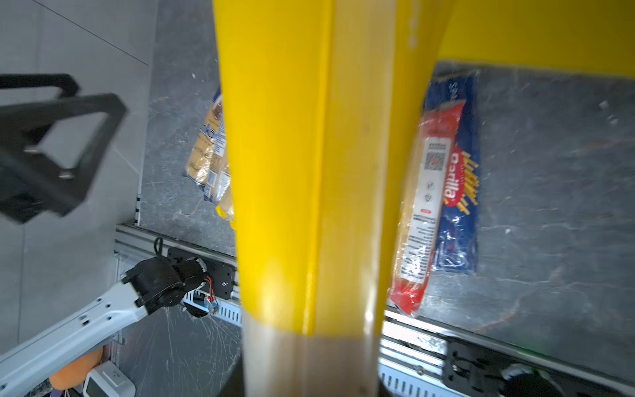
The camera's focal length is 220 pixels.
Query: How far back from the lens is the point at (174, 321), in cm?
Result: 55.3 cm
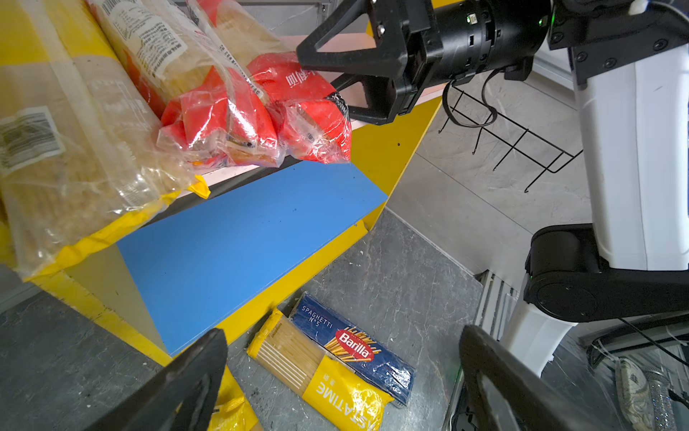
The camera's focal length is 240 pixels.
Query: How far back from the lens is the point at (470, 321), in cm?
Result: 61.2 cm
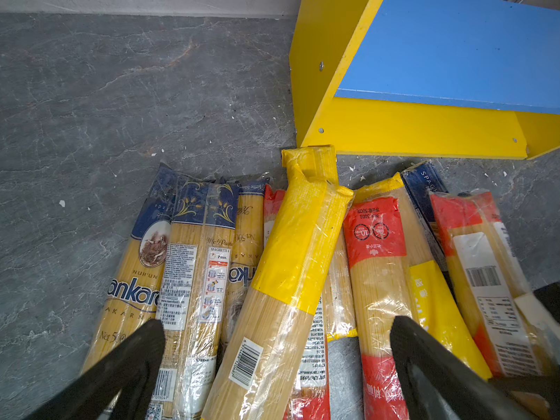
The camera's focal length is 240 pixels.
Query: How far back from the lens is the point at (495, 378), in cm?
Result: 28.5 cm
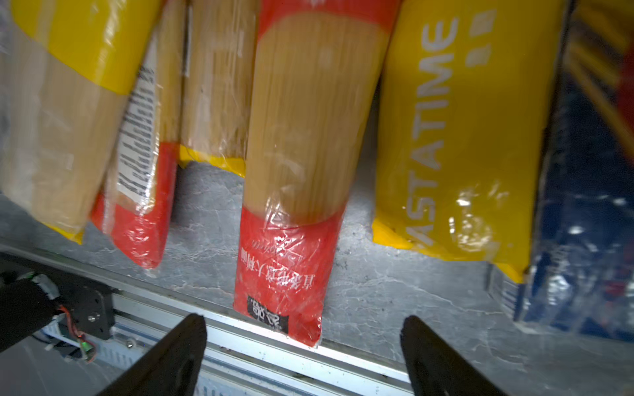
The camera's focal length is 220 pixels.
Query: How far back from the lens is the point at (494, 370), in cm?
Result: 17.6 cm
